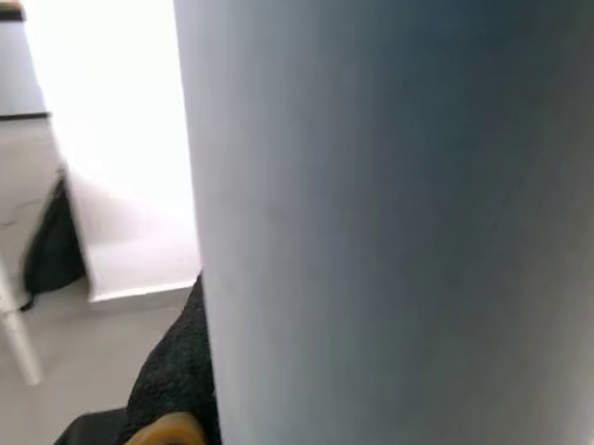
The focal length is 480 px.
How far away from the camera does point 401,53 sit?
0.042 meters

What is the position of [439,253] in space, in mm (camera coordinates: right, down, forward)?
(15, 3, 48)

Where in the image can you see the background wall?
(99, 111)

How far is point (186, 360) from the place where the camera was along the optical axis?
6.8 centimetres

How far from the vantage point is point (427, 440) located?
0.193 ft

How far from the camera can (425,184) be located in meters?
0.046

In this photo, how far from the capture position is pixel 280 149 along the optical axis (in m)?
0.050

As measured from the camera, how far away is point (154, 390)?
66 millimetres

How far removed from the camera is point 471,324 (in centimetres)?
5.1

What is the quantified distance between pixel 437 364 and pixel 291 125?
0.031 m

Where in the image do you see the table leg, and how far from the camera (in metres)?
(414,218), 0.047 metres

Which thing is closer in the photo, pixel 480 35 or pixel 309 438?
pixel 480 35

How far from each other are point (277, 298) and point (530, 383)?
0.103ft

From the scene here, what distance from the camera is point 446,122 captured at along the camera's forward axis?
4.3cm

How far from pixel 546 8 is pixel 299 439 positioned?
0.056 metres

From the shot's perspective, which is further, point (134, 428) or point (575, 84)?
point (134, 428)

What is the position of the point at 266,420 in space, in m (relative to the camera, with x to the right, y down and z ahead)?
(-0.004, 0.026, 0.063)
